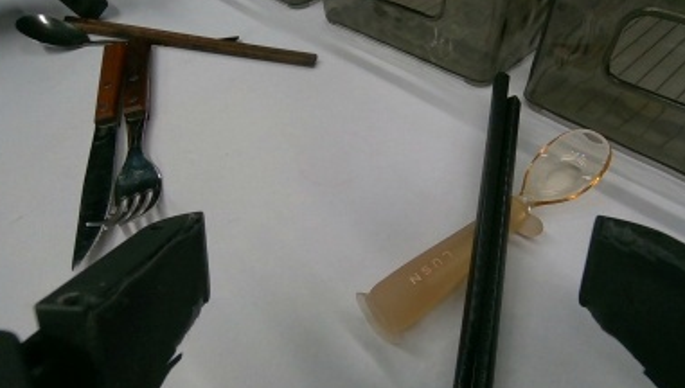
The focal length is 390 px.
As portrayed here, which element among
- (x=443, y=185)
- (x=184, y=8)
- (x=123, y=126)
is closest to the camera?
(x=443, y=185)

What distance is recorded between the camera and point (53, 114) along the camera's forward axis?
0.859 ft

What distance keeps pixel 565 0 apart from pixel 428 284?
0.449 ft

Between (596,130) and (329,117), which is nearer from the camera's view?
(596,130)

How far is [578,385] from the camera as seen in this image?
12.2cm

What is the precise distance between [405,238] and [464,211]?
0.097 feet

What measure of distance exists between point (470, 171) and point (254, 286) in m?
0.111

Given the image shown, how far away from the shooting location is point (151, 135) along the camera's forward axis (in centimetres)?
23.4

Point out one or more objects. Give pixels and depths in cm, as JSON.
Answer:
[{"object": "knife", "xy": [94, 185], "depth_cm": 20.2}, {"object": "fork", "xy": [137, 171], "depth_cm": 20.8}, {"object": "amber plastic spoon", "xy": [427, 279], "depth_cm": 13.6}]

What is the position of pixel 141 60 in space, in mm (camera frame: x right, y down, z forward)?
(-140, -94, 276)

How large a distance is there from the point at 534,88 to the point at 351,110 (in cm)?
9.9

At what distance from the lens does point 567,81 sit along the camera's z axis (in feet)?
0.608

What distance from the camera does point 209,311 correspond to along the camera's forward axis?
0.153 meters

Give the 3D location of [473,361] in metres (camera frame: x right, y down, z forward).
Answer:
(0.042, 0.054, 0.124)

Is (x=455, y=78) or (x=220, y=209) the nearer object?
(x=220, y=209)

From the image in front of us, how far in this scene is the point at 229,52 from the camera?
0.933 feet

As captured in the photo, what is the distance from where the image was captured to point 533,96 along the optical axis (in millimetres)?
204

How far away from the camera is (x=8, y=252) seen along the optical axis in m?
0.187
